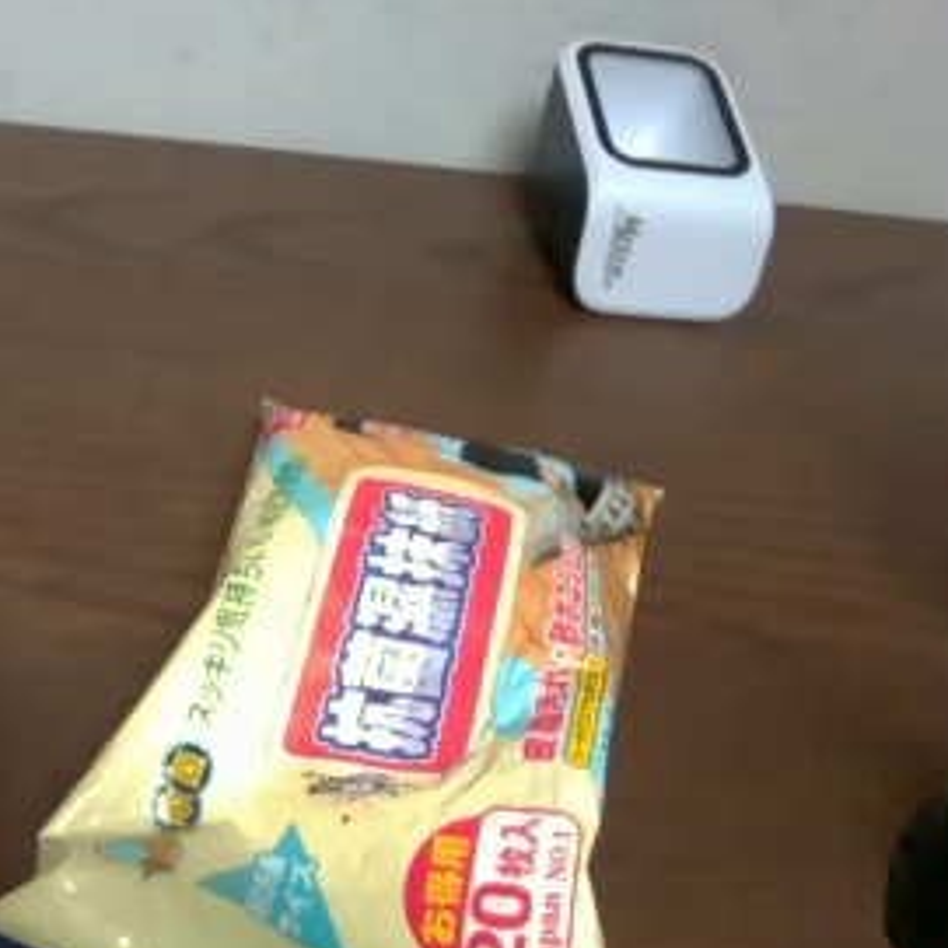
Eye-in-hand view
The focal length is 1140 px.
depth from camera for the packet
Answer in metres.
0.245 m
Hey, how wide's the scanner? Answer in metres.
0.109 m
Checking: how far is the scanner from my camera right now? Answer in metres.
0.462 m
